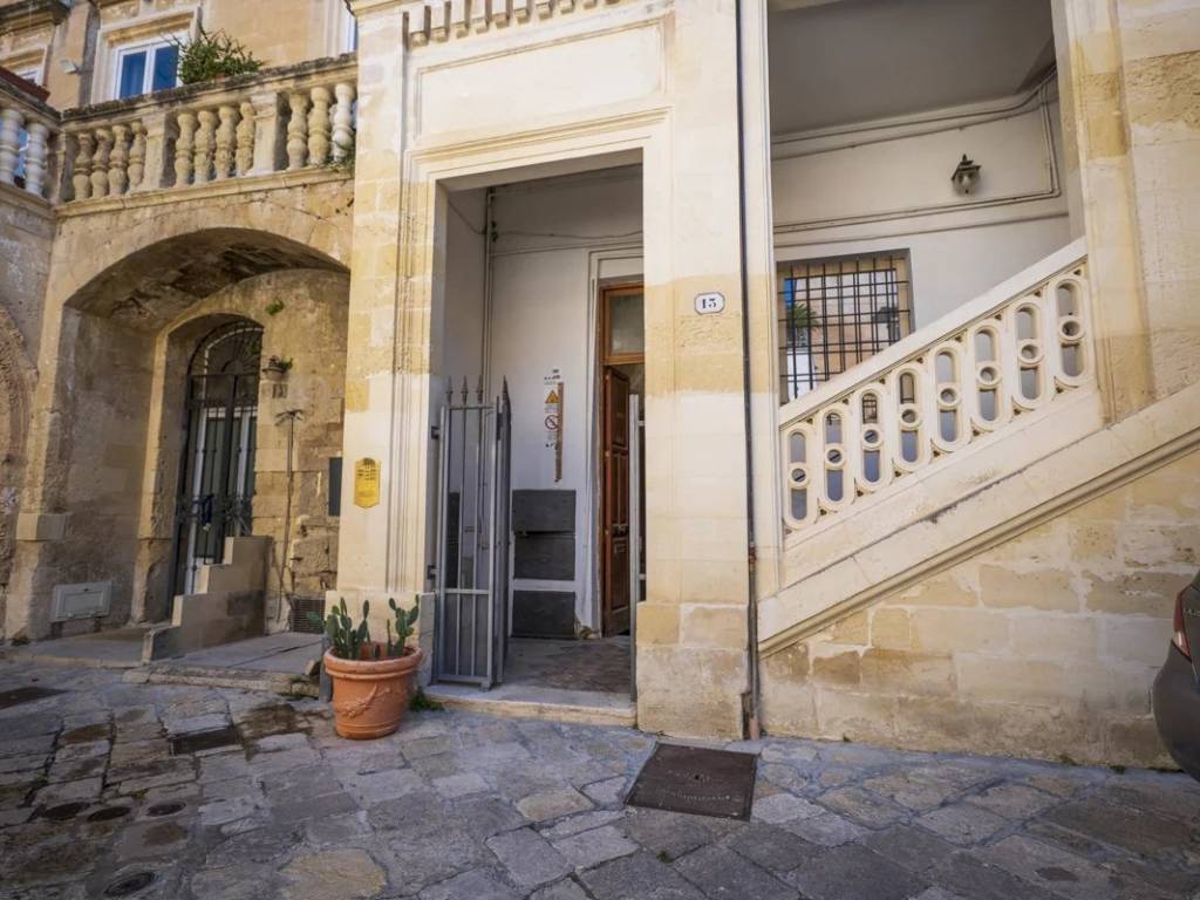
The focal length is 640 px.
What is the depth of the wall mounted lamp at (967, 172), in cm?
562.1
